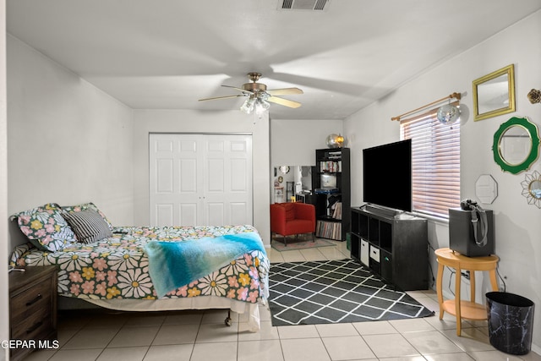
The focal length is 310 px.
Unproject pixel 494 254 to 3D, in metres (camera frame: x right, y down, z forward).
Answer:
(1.88, 0.62, 2.61)

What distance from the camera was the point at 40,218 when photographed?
8.90ft

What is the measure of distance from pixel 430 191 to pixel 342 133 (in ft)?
10.2

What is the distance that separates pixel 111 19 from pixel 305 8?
1.44 m

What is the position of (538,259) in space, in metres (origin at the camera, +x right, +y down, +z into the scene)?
(1.93, 0.57, 2.24)

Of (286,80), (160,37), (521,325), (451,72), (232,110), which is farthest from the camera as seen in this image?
(232,110)

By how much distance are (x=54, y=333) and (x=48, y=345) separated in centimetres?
9

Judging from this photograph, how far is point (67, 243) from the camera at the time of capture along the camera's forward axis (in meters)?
2.85

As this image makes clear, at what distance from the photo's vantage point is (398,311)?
115 inches

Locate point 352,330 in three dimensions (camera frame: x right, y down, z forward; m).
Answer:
(0.69, 1.26, 2.60)

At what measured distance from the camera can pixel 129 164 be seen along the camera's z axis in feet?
17.0

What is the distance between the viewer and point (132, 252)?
264 cm

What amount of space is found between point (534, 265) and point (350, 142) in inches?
157

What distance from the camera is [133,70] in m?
3.41

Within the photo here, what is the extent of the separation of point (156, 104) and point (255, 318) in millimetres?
3780

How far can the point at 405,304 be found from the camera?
3068 mm

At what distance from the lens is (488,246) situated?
2.54 metres

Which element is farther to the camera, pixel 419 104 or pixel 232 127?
pixel 232 127

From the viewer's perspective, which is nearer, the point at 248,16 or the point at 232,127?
the point at 248,16

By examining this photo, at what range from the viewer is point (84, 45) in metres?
2.77

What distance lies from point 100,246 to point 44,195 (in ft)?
2.46

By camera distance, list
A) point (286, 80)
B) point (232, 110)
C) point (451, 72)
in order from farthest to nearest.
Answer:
1. point (232, 110)
2. point (286, 80)
3. point (451, 72)
